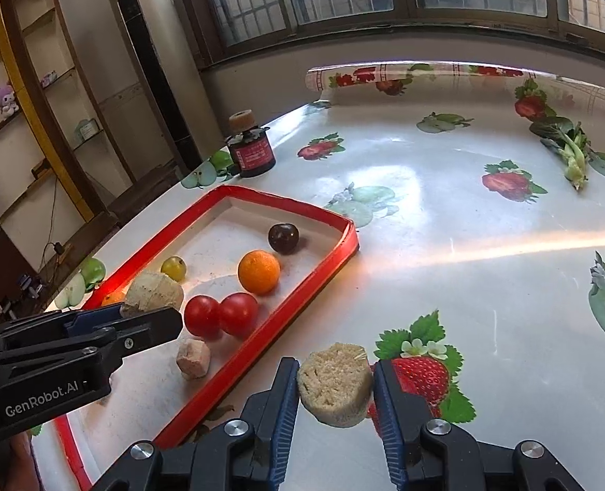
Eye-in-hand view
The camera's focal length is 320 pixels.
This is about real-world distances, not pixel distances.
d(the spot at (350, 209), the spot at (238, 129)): 20.1 centimetres
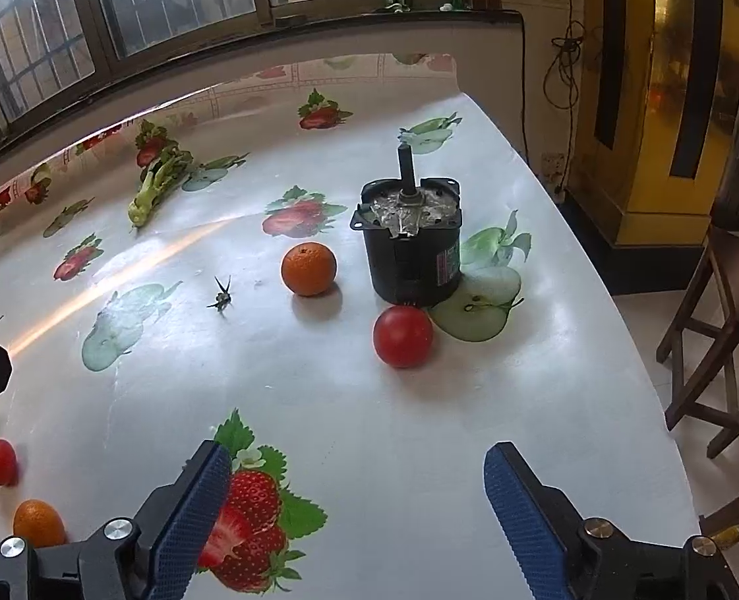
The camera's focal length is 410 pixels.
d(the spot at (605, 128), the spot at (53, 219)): 143.0 centimetres
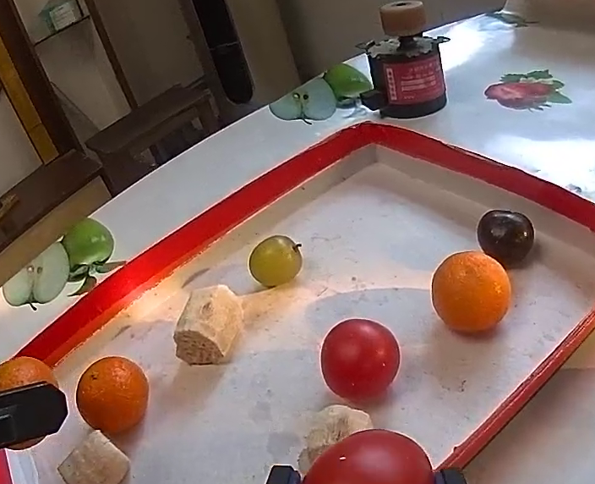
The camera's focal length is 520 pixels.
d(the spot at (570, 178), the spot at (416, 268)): 12.6 centimetres
